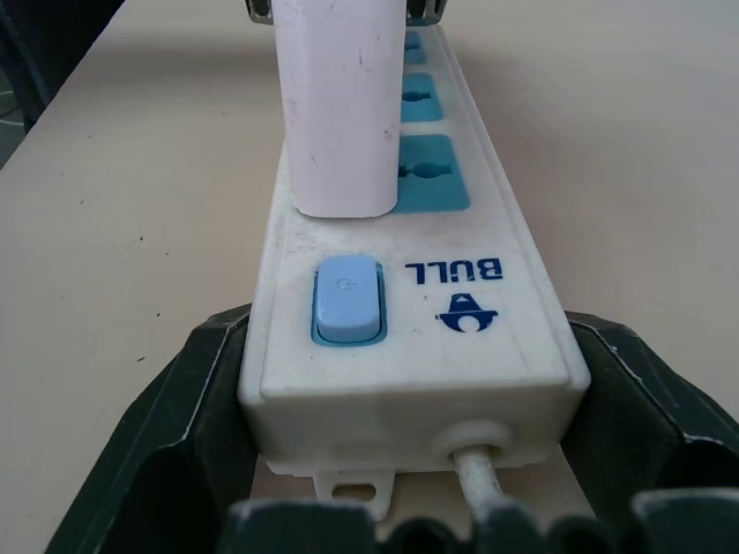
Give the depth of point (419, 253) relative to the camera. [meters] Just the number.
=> 0.087
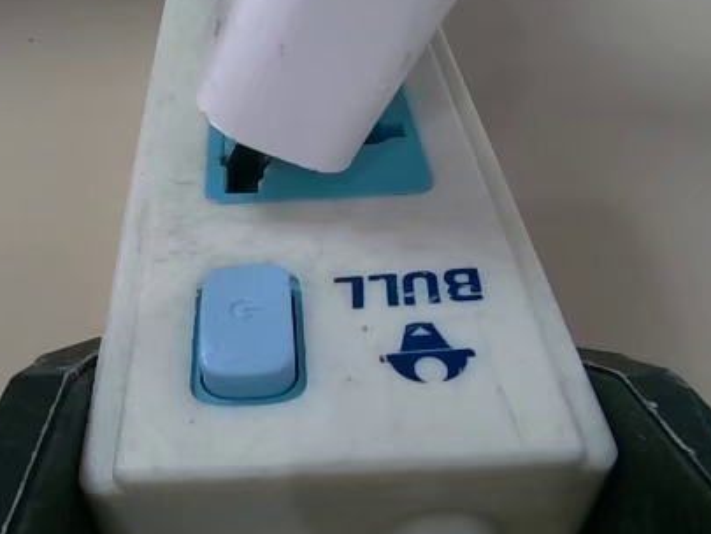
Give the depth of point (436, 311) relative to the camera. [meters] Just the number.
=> 0.082
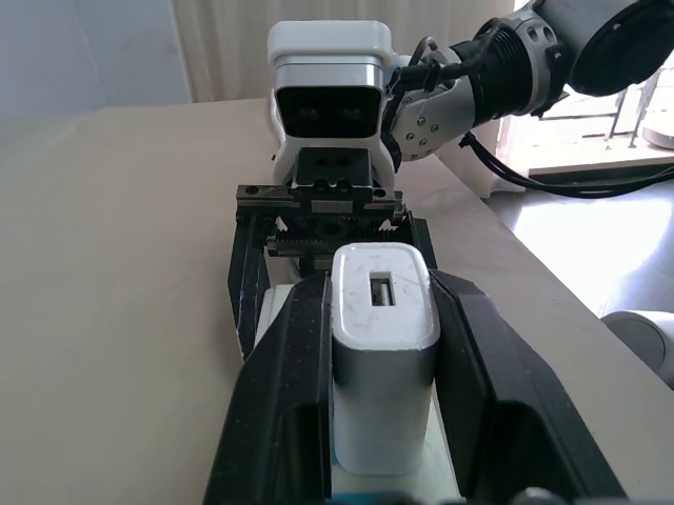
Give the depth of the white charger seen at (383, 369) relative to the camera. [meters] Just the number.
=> 0.080
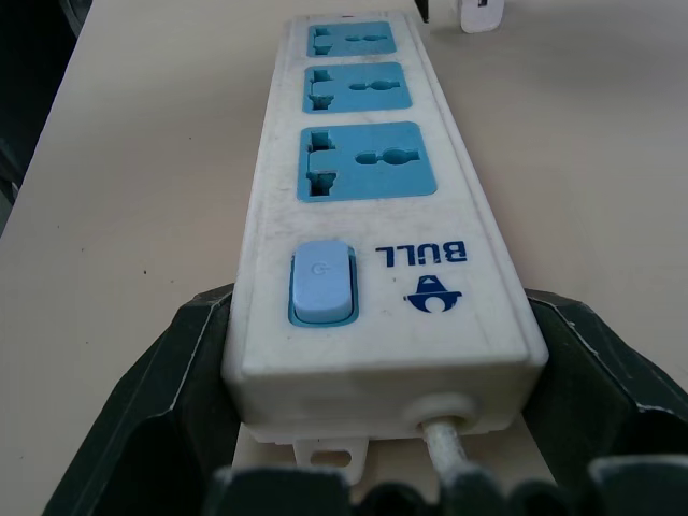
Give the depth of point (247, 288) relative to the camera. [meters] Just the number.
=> 0.080
